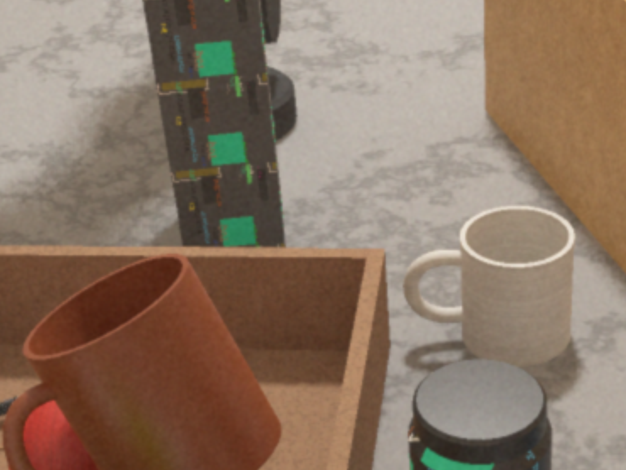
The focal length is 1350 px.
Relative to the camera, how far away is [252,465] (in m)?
0.658

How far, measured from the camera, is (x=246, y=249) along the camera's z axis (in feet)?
2.762

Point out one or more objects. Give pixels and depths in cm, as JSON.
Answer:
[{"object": "mug", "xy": [146, 394], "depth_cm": 63.0}]

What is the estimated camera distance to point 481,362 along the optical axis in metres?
0.621

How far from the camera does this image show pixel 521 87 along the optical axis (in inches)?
41.01

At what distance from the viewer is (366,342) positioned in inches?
29.52

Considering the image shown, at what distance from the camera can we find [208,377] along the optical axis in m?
0.644
